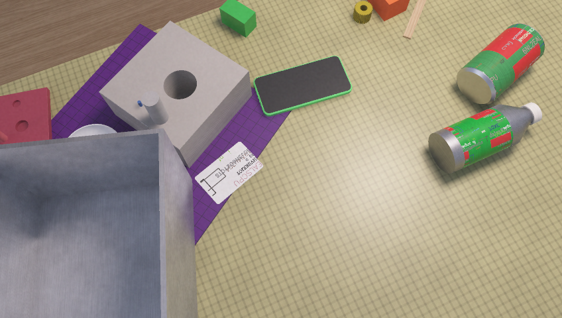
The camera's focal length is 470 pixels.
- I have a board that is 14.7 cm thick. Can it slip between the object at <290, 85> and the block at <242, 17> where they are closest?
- No
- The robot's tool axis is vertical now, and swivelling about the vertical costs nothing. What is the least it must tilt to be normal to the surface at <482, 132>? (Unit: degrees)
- About 7 deg
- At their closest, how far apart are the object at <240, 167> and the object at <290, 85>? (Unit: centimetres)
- About 5.6 cm
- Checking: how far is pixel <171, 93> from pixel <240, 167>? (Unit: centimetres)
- About 14.9 cm
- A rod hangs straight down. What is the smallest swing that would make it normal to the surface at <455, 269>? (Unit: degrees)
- About 0 deg
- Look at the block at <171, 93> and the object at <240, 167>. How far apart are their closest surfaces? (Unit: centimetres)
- About 1.7 cm
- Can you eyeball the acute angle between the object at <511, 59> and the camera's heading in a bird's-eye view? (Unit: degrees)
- About 49 deg
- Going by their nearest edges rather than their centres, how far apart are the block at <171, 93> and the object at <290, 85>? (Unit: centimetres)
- About 0.7 cm
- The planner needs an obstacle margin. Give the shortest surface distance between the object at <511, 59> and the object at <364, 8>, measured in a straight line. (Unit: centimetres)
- About 16.8 cm
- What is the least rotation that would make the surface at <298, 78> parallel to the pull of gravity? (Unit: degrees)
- About 90 deg
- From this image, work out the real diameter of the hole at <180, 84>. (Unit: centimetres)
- About 4.6 cm
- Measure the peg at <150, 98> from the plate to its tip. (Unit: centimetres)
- About 5.2 cm
